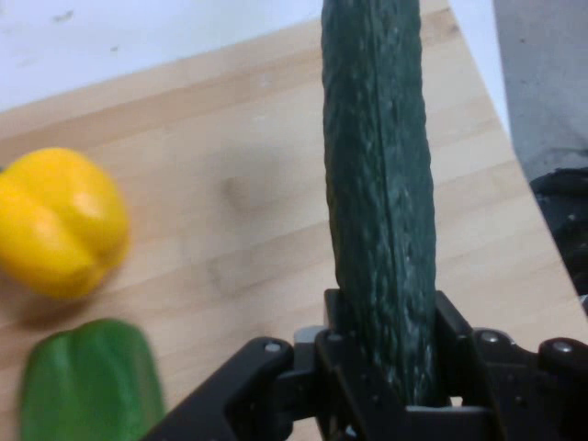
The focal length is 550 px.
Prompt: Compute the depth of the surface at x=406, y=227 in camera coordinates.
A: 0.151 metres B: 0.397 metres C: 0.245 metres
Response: A: 0.151 metres

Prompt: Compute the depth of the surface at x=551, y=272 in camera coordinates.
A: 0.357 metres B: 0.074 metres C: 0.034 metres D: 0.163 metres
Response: A: 0.357 metres

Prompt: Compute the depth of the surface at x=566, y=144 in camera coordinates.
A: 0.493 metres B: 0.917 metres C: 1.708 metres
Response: B: 0.917 metres

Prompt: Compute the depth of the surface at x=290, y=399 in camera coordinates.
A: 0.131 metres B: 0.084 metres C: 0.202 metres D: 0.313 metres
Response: A: 0.131 metres

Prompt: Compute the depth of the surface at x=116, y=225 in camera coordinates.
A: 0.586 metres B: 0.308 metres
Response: B: 0.308 metres

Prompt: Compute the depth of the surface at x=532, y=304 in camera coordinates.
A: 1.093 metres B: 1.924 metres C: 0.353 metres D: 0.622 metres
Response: C: 0.353 metres

